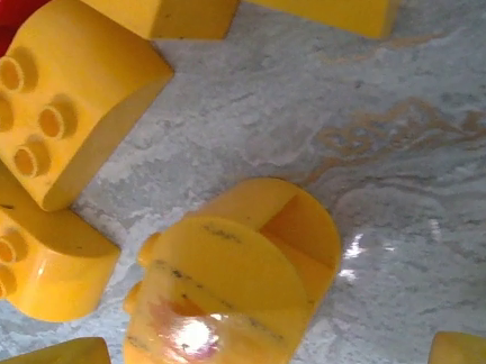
**Question:** In a frame centered on the round-topped yellow lego seen at (225, 309) with image x pointing right, is the x coordinate of the studded yellow lego seen at (62, 118) positive or negative? Answer in JSON.
**Answer:** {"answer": "negative"}

**Question:** To centre the studded yellow lego seen at (62, 118) in the photo, should the camera be panned left or right? Answer in JSON.
**Answer:** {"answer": "left"}

